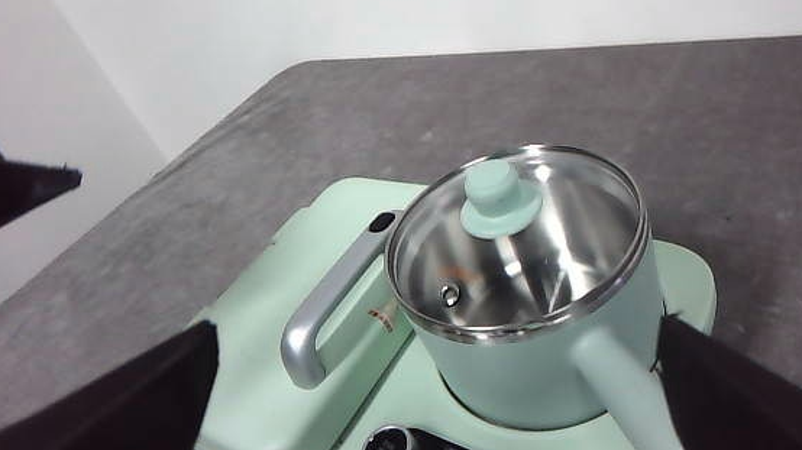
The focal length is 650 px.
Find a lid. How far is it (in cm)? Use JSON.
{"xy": [530, 235], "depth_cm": 36.3}
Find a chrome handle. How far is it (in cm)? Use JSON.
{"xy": [304, 366], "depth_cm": 41.2}
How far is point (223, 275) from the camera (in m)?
0.707
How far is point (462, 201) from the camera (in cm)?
41.1
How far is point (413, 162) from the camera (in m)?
0.757
